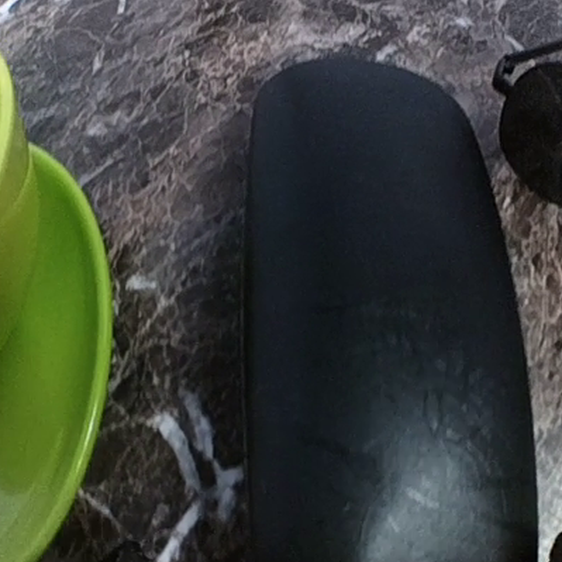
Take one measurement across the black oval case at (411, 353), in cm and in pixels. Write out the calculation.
Real size ≈ 5.7 cm
Opposite edges: (246, 358), (522, 351)
Size in pixels = √((522 - 246)² + (358 - 351)²) = 276 px
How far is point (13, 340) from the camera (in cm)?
11.2
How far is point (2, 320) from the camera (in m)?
0.095
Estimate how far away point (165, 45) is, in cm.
16.1
